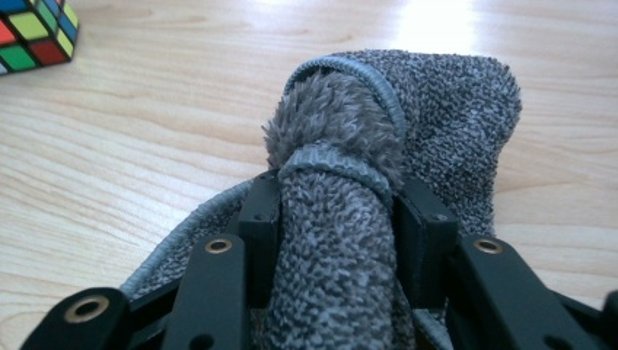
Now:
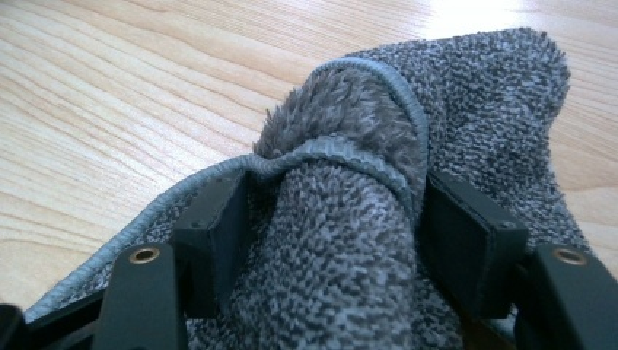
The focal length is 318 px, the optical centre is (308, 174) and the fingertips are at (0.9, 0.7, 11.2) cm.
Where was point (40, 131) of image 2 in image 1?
[37, 218]
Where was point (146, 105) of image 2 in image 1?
[125, 181]
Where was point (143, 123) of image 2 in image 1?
[124, 197]
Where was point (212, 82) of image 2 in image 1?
[177, 153]
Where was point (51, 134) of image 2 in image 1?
[48, 218]
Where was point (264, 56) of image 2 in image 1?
[220, 123]
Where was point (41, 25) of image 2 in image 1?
[31, 125]
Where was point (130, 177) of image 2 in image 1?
[116, 244]
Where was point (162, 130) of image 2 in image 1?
[140, 200]
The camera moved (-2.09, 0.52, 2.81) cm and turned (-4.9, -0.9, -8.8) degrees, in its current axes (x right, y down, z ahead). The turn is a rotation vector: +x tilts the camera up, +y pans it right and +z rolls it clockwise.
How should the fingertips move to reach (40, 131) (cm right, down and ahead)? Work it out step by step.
In image 1: (37, 218)
Lens distortion: small
Without the rotation = (37, 218) rotated by (4.9, 0.9, 8.8) degrees = (45, 149)
Disparity in y = 149 - 131 = 18 px
Pixels from centre = 149 - 174 = -25 px
Depth = (focal length * move down - pixels from centre * move ahead) / disparity = (318 * 0.52 - (-25) * 2.81) / 18 = (165.36 - (-70.25)) / 18 = 235.61 / 18 = 13.1 cm
Right of the camera ~ -11.2 cm
Down from the camera ~ -1.8 cm
Offset = (right, down, depth) - fingertips = (-11.2, -1.8, 13.1) - (0.9, 0.7, 11.2) = (-12.1, -2.5, 1.9) cm
Would closing now pinch that exact spot? no
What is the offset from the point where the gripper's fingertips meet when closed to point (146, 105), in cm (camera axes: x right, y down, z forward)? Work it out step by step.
In image 1: (125, 181)
Lens distortion: small
Without the rotation = (125, 181) rotated by (4.9, 0.9, 8.8) degrees = (134, 126)
Disparity in y = 126 - 105 = 21 px
Pixels from centre = 126 - 174 = -48 px
Depth = (focal length * move down - pixels from centre * move ahead) / disparity = (318 * 0.52 - (-48) * 2.81) / 21 = (165.36 - (-134.88)) / 21 = 300.24 / 21 = 14.3 cm
Right of the camera = (x - centre x) * depth / focal length = (146 - 308) * 14.3 / 318 = -7.3 cm
Down from the camera = (y - centre y) * depth / focal length = (105 - 174) * 14.3 / 318 = -3.1 cm
Offset = (right, down, depth) - fingertips = (-7.3, -3.1, 14.3) - (0.9, 0.7, 11.2) = (-8.2, -3.8, 3.1) cm
Would closing now pinch that exact spot? no
